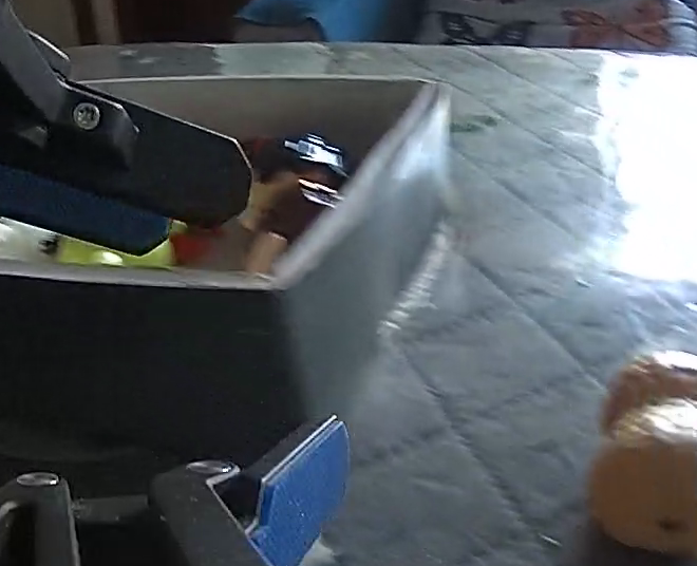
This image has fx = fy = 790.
Query: Guess how far pixel 78,347 is from the lens. Reply in plain English.
Result: The distance between the lens and pixel 78,347 is 0.255 m.
Query: Out of pixel 312,312 and pixel 439,337, which one is the farther away? Reply in plain English.
Result: Between pixel 439,337 and pixel 312,312, the one that lies farther from the camera is pixel 439,337.
Query: For this image, is pixel 36,357 less than 0.56 m away from the camera?
Result: Yes
Query: depth check: pixel 506,269 beyond pixel 402,557?
Result: Yes
Query: Depth reading at pixel 267,30? Reply in plain English.
Result: Looking through the camera, pixel 267,30 is about 1.382 m away.
Query: How far is pixel 506,269 away from pixel 402,557? Reply in plain English.
Result: Pixel 402,557 lies at a distance from pixel 506,269 of about 0.159 m.
